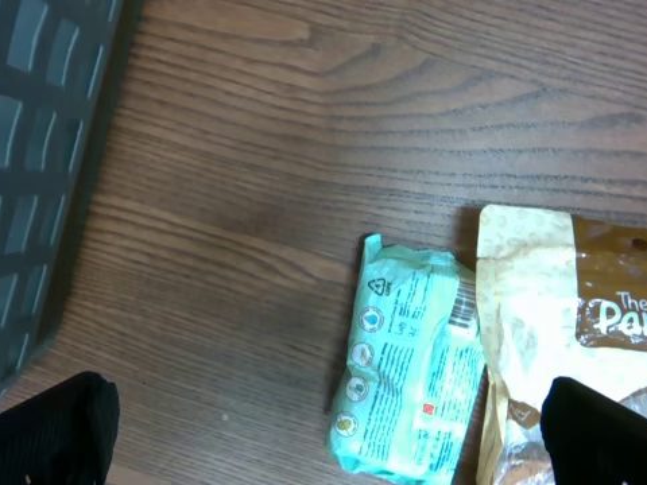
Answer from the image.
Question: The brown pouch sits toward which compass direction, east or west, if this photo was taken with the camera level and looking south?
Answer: West.

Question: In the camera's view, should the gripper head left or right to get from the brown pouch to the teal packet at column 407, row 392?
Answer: Left.

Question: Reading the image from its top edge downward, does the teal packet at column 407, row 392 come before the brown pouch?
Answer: No.

